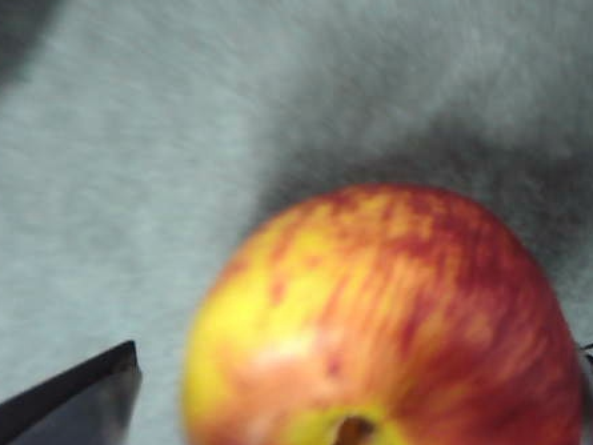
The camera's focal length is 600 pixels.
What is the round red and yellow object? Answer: An apple
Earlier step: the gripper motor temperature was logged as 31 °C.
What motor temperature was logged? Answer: The logged gripper motor temperature was 31 °C.
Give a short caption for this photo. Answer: Red and yellow apple on a grey surface
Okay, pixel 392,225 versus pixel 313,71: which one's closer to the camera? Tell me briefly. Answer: Pixel 392,225, I think.
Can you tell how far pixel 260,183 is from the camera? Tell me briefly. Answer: Looks like 15 cm.
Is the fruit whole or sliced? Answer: It looks whole
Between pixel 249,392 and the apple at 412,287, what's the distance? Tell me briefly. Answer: Somewhere around 3 cm.
